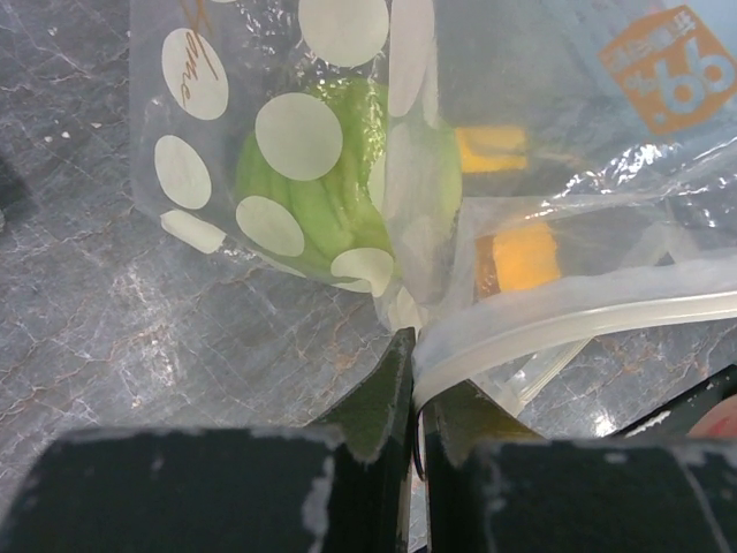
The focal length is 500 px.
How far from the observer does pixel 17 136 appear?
0.240 m

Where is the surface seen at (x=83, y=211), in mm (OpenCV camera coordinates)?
(-133, -31, 249)

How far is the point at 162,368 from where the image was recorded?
265 mm

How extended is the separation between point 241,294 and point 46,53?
0.451ft

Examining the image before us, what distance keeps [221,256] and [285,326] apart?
0.162 feet

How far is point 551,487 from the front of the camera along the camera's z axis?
0.030 metres

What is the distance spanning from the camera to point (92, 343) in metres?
0.257

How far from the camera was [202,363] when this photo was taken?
0.884 feet

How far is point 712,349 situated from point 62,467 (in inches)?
16.94

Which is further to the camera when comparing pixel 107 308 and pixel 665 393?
pixel 665 393

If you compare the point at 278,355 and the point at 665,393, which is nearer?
the point at 278,355

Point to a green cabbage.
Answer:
(326,190)

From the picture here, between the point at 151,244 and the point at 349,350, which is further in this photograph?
the point at 349,350

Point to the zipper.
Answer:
[620, 309]

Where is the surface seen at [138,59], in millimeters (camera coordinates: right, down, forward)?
(-107, -102, 246)

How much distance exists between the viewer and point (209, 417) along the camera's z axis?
0.273 m

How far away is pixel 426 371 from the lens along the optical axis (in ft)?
0.352

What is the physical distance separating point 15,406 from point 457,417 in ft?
0.822

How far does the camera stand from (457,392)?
9.5 cm
